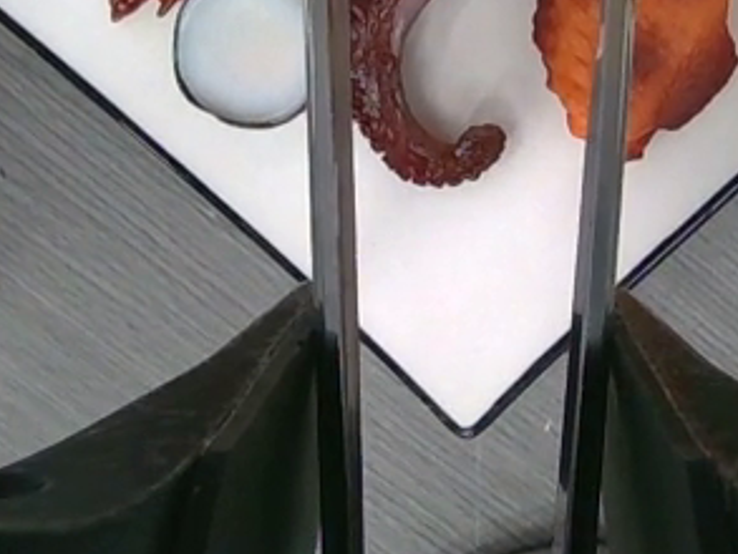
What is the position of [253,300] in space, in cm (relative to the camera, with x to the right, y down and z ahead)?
(-3.0, 0.6, 27.3)

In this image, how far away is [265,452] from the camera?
3.85 inches

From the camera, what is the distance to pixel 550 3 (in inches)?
7.67

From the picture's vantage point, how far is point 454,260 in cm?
23.2

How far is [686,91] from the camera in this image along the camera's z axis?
19.3 cm

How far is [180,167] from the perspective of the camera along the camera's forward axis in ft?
0.793

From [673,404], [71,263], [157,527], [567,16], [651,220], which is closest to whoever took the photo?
[157,527]

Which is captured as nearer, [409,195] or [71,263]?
[409,195]

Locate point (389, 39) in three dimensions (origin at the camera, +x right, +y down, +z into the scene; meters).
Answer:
(0.004, -0.050, 0.206)

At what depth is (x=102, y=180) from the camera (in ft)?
0.882

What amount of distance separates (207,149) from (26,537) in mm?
194

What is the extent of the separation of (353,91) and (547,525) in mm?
138

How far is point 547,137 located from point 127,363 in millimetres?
143

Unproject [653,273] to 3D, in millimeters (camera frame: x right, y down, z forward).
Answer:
(70, -1, 238)

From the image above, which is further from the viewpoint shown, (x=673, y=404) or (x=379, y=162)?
(x=379, y=162)

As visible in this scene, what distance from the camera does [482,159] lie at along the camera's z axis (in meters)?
0.217

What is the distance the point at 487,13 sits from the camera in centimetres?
21.0

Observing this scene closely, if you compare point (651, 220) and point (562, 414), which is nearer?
point (651, 220)

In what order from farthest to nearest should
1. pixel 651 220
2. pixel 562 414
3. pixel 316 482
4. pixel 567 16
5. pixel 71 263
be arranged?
pixel 71 263, pixel 562 414, pixel 651 220, pixel 567 16, pixel 316 482

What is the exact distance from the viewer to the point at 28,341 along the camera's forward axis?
299 millimetres

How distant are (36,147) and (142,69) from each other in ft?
0.171

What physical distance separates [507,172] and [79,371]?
0.147 metres
